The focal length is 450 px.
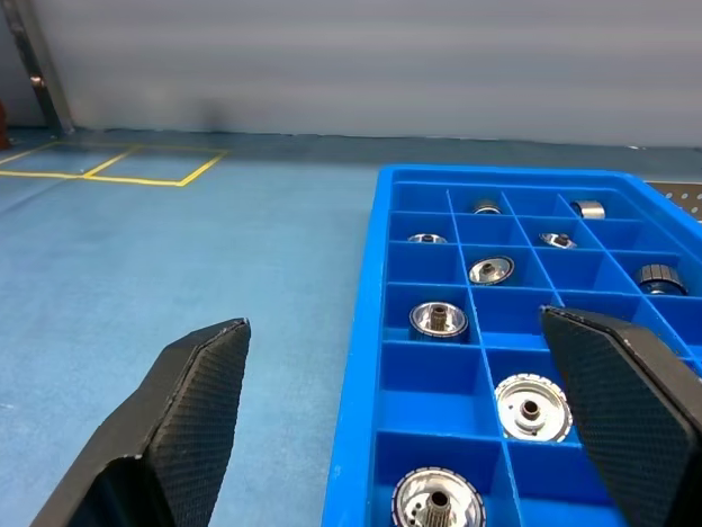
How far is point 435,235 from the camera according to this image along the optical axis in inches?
13.49

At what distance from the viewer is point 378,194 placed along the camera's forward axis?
352 millimetres

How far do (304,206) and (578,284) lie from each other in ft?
0.90

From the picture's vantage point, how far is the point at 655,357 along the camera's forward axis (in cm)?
7.0

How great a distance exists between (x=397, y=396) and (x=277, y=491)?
7.7cm

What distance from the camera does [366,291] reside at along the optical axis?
233mm

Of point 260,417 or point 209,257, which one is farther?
point 209,257

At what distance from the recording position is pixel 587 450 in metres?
0.08

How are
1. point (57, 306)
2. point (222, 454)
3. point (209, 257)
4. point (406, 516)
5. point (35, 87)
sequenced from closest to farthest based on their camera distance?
point (222, 454), point (406, 516), point (57, 306), point (209, 257), point (35, 87)

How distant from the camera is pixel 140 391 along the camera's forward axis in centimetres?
6.9

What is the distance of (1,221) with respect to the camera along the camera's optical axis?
45.5 cm

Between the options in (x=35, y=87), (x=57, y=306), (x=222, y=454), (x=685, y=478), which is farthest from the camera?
(x=35, y=87)

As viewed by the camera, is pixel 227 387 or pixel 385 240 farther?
pixel 385 240

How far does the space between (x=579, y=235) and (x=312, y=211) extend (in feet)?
0.82

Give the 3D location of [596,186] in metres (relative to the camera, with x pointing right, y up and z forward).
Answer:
(0.221, 0.069, 0.393)

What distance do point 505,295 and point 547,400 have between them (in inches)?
3.04

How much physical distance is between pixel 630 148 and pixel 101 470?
0.78 metres

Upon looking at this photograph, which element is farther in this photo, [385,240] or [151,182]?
[151,182]

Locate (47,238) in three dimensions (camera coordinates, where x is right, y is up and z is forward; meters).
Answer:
(-0.291, 0.024, 0.421)

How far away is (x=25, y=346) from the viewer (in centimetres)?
28.7

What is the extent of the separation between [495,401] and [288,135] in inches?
23.87

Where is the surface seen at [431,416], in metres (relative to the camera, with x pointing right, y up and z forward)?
(0.041, -0.078, 0.224)

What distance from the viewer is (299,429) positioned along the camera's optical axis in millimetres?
224
